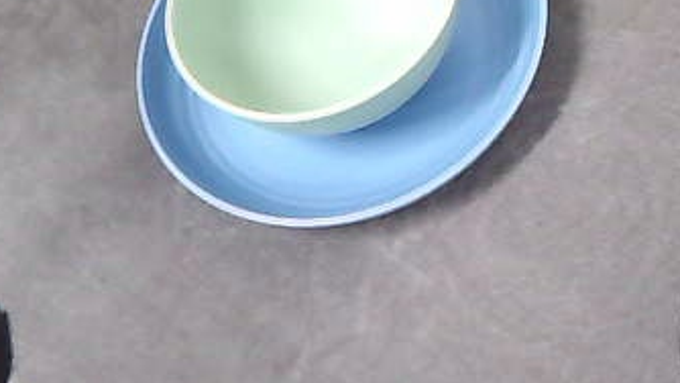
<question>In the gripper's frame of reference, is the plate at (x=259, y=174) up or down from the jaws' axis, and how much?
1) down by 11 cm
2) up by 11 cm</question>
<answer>1) down by 11 cm</answer>
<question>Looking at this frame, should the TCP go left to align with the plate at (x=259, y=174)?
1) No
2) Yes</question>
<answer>2) Yes</answer>
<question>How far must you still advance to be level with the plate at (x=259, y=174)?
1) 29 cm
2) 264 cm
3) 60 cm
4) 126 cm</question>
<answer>1) 29 cm</answer>
